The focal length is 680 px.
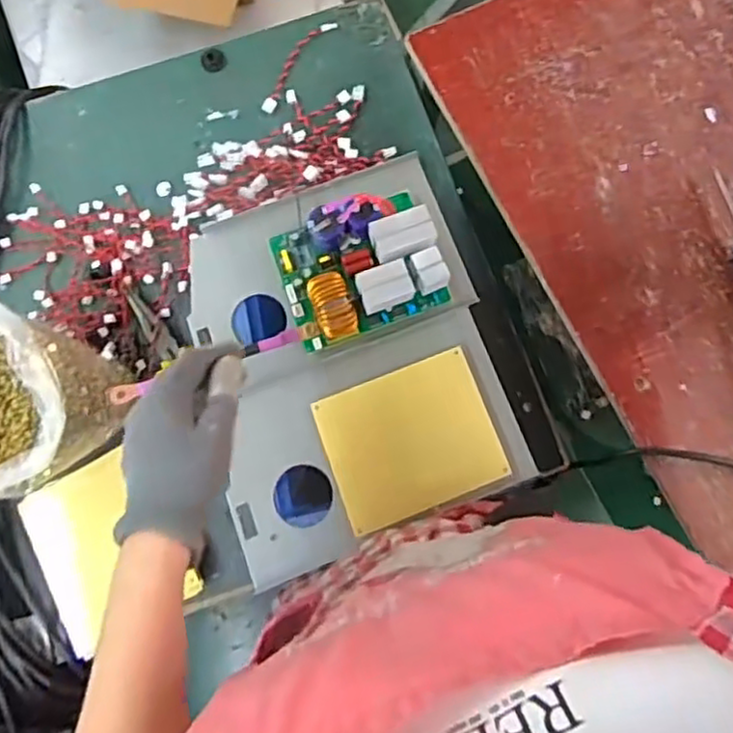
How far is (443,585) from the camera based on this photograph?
352 millimetres

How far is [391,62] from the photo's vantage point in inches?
29.98

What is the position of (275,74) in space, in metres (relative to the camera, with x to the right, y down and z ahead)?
(-0.110, -0.358, 0.766)

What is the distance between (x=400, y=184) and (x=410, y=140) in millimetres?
122

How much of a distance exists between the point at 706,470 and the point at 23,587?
0.667 m

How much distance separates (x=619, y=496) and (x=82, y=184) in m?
0.882

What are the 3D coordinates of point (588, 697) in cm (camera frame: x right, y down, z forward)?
(8.0, 11.3, 27.0)

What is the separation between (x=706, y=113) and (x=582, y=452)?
0.584 m

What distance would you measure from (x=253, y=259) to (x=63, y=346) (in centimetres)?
20.4

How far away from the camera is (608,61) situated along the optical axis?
70.7 cm

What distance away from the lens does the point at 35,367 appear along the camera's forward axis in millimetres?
624

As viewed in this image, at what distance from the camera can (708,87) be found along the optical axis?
2.312 ft

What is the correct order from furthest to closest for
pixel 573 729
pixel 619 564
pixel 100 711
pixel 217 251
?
pixel 217 251 → pixel 100 711 → pixel 619 564 → pixel 573 729

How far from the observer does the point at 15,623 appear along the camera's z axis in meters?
0.712

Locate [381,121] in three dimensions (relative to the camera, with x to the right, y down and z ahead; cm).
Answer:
(1.9, -30.0, 76.9)

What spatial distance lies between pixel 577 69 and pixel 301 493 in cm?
54.7

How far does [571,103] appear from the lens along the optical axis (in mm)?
703

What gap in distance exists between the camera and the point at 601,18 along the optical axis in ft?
2.322

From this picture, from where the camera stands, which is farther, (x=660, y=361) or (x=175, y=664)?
(x=660, y=361)

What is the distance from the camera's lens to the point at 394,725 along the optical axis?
0.280 metres

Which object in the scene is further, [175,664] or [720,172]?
[720,172]

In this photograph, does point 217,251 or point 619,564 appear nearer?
point 619,564

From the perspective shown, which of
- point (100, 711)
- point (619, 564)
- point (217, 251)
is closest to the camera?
point (619, 564)
